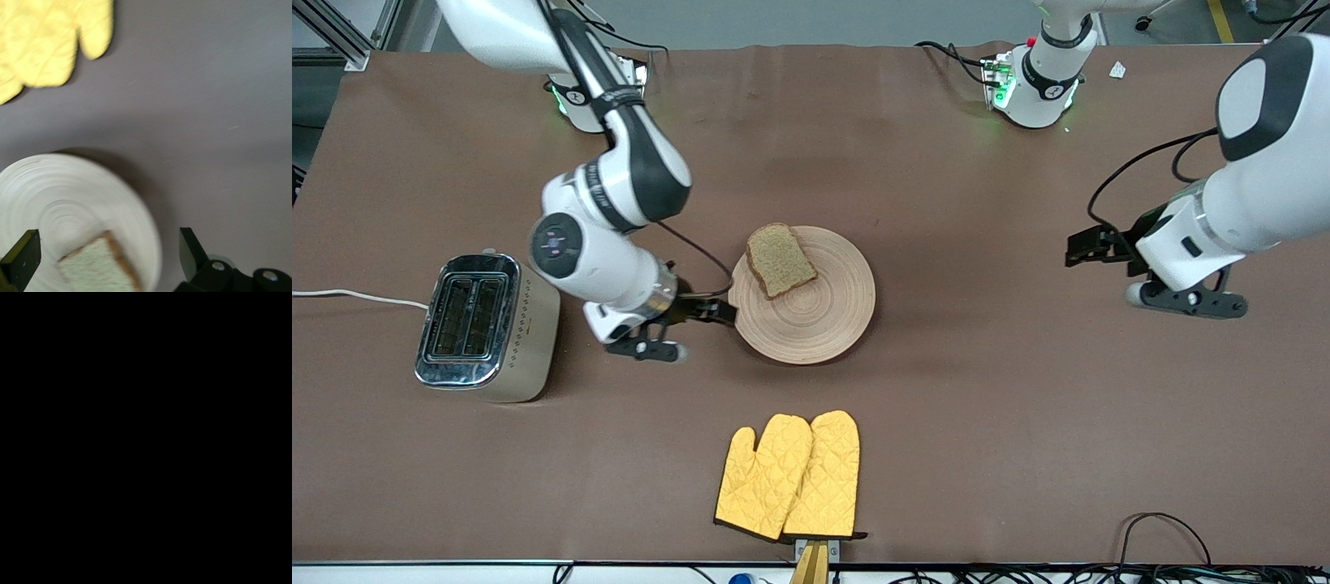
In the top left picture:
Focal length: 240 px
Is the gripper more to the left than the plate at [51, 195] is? nope
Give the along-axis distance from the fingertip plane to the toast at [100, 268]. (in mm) 188
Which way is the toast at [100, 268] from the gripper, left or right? left
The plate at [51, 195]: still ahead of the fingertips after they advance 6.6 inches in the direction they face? yep
